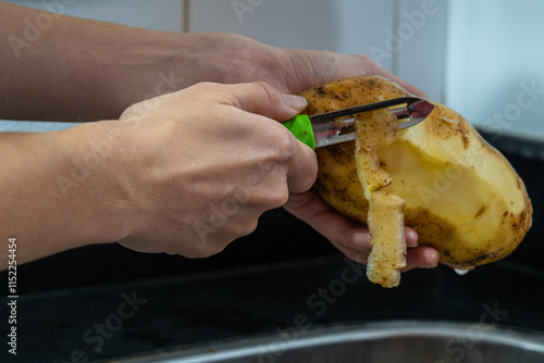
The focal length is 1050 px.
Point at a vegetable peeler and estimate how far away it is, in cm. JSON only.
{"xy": [346, 121], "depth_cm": 50.3}
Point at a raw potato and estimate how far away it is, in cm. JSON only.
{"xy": [428, 178], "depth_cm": 52.3}
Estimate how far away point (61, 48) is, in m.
0.568
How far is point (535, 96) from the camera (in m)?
0.777
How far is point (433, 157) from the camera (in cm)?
51.8
